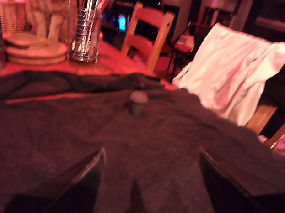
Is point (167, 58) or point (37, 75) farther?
point (167, 58)

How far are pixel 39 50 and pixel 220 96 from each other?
54.4cm

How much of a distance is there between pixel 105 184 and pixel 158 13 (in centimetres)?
80.9

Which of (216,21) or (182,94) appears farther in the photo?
(216,21)

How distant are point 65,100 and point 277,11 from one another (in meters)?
3.69

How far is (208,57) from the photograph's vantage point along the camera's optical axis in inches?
27.43

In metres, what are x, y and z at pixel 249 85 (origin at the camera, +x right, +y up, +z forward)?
(0.279, 0.054, 0.544)

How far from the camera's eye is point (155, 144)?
33.9 cm

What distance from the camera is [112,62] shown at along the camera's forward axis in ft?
2.26

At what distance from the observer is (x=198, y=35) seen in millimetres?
761

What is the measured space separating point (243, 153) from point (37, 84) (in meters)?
0.42

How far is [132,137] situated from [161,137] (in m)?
0.05

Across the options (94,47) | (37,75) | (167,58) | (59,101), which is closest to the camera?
(59,101)

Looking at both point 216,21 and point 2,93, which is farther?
point 216,21

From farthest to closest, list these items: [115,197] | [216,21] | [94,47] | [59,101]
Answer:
[216,21], [94,47], [59,101], [115,197]

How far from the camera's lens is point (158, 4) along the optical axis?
3.03 m

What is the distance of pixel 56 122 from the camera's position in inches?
13.61

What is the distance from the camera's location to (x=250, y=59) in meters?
0.56

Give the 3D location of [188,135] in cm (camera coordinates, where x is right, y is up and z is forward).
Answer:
(8.5, -5.3, 38.1)

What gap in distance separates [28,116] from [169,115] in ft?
0.86

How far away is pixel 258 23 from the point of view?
10.863ft

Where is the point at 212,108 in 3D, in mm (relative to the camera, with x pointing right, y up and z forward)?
(229, -8, 676)

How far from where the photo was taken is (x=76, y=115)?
374 mm
